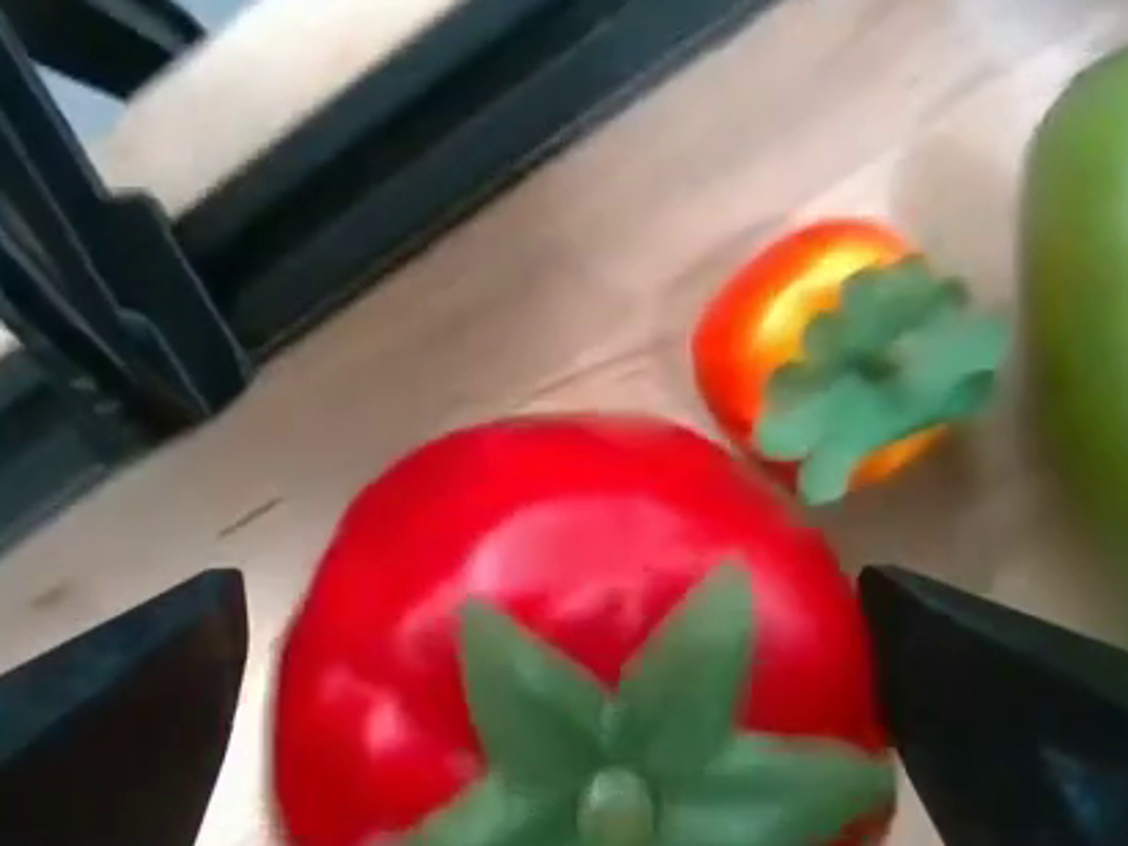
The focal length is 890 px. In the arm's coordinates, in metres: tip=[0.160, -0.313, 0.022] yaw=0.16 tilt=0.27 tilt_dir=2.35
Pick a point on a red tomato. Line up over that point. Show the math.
Red tomato: pixel (580, 674)
Spot straight below the gripper: (565, 606)
Offset right in the image: about 0.003 m
Offset up in the image: about 0.001 m
Image right, in the arm's axes = (cos(yaw), sin(yaw)) = (cos(0.16), sin(0.16)) = (0.987, 0.159)
Image up, in the arm's axes = (-sin(yaw), cos(yaw)) = (-0.159, 0.987)
Move = offset right * image right + offset up * image up = 0.003 * (0.987, 0.159) + 0.001 * (-0.159, 0.987) = (0.003, 0.001) m
Goal = tip + move = (0.160, -0.313) + (0.003, 0.001) = (0.163, -0.312) m
Distance to move = sqrt(0.003^2 + 0.001^2) = 0.003 m
Lined up before the move (within 0.02 m)? 0.003 < 0.02, so yes
